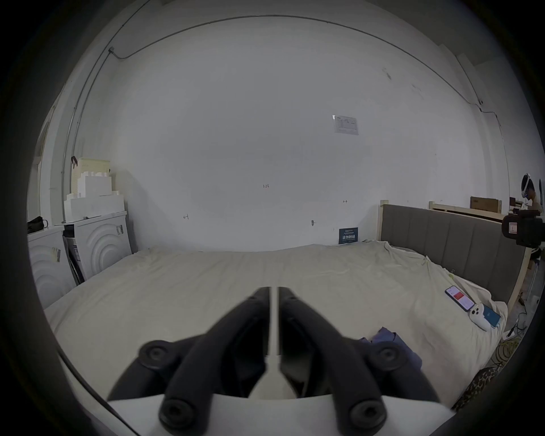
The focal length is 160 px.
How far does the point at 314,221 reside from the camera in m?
1.180

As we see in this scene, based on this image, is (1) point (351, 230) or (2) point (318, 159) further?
(1) point (351, 230)

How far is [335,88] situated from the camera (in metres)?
1.022

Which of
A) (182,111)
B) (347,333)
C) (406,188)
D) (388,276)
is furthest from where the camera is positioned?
(406,188)

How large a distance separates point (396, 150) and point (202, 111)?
1.730 meters

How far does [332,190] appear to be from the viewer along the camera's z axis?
3.782 feet

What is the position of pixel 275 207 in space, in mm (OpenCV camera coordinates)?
(16, -77, 1157)

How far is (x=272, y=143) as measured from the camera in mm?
1090

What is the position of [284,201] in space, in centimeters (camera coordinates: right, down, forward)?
(8.1, -12.2, 115.3)

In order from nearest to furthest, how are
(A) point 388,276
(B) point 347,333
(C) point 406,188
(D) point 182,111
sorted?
(B) point 347,333 < (A) point 388,276 < (D) point 182,111 < (C) point 406,188

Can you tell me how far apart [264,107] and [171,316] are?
4.513ft

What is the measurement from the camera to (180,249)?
3.860 ft

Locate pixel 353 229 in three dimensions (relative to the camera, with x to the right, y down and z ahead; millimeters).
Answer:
(651, 91, 1201)

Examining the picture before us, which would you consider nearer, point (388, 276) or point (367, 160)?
point (388, 276)

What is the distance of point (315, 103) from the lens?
1047 millimetres

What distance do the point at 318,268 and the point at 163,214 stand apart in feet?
4.040

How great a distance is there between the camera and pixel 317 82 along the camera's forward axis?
3.318 feet

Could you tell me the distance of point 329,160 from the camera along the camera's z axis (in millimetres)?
1120

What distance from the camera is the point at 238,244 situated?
1.183m

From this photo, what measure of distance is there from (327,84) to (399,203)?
1250mm

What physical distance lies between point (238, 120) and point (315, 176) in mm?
722

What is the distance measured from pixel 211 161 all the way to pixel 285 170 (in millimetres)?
552

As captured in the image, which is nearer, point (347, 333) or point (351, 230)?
point (347, 333)
